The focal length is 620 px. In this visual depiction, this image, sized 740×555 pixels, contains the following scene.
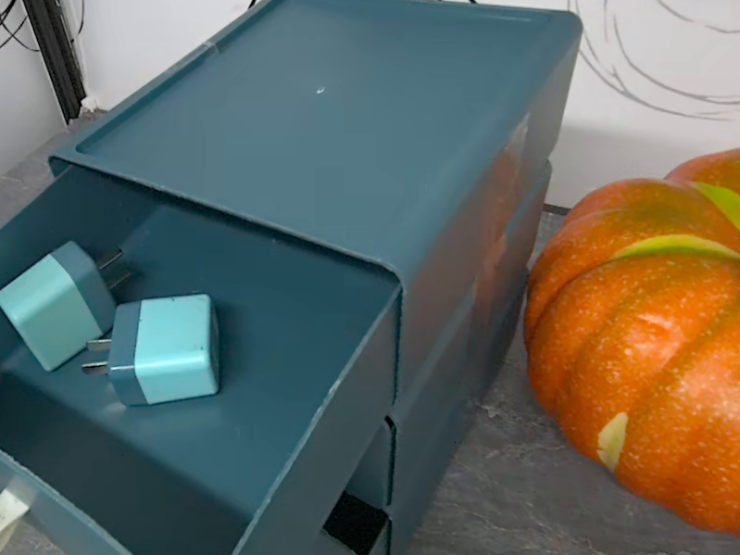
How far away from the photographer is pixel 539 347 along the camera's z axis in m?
0.391

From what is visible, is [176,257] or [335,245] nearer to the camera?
[335,245]

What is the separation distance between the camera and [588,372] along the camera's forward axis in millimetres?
359

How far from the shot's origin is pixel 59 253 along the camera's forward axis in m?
0.272

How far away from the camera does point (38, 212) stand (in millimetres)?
276

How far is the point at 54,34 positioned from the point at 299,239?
73.0 cm

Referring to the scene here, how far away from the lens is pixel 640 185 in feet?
1.379

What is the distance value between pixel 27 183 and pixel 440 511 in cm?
58.4

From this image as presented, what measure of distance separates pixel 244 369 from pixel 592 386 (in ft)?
0.630

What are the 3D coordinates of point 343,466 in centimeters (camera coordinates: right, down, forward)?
(-1.1, 6.4, 22.2)

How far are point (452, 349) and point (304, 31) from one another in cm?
18.7

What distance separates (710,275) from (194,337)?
0.851ft

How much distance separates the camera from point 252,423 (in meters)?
0.254

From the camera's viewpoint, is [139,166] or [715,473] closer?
[139,166]

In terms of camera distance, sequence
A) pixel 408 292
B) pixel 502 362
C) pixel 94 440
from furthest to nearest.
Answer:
pixel 502 362, pixel 94 440, pixel 408 292

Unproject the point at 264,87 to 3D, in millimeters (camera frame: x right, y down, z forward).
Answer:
(-57, -90, 321)

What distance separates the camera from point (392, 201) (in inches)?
9.74

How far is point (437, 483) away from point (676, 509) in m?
0.121

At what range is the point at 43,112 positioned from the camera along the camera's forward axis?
2.646ft

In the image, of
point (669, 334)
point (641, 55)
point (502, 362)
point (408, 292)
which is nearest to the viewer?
point (408, 292)

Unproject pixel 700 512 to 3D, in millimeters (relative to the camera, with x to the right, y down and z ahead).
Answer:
(161, 113, 348)

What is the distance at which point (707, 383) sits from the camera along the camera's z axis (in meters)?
0.329

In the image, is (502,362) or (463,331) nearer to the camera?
(463,331)
